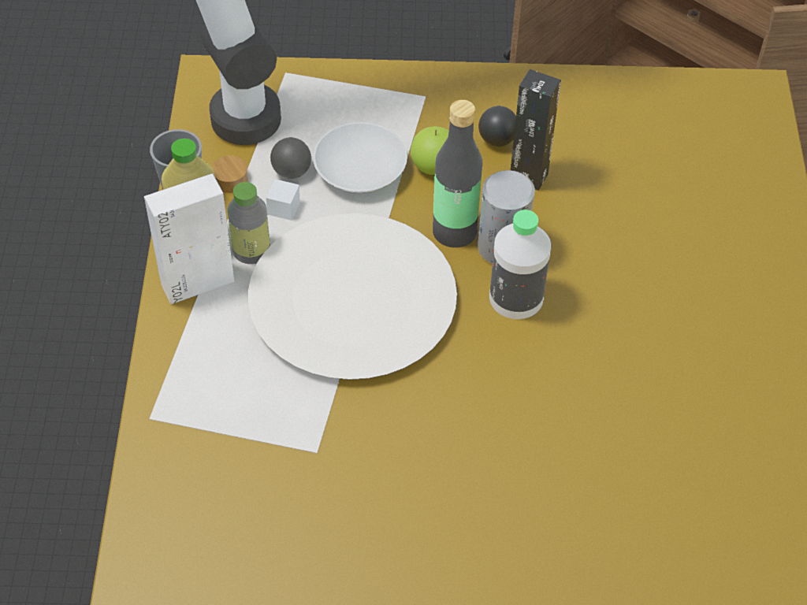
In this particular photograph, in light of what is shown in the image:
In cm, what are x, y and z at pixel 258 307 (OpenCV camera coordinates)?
(-18.4, 0.7, 185.5)

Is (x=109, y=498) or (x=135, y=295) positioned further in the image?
(x=135, y=295)

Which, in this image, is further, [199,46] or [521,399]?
[199,46]

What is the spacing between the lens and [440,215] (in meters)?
1.90

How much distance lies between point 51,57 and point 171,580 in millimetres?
2081

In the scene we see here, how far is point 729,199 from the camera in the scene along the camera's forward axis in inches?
78.61

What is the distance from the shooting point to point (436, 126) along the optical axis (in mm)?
2073

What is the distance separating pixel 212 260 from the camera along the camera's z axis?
1.84 meters

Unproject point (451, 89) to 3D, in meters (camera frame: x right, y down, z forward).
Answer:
(0.069, -0.310, 2.119)

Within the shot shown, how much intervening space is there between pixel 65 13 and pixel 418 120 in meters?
1.73

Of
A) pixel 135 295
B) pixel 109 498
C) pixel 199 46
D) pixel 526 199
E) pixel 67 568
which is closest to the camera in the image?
pixel 109 498

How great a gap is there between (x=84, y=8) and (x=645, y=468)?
7.485 ft

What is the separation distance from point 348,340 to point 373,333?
0.03 meters

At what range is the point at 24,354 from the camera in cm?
291.5

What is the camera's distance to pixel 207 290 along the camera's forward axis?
1.89 m

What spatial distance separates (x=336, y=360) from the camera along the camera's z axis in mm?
1810

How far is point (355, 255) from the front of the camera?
192.1 centimetres

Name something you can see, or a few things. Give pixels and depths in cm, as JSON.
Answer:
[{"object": "bowl", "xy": [359, 157], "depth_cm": 202.8}]
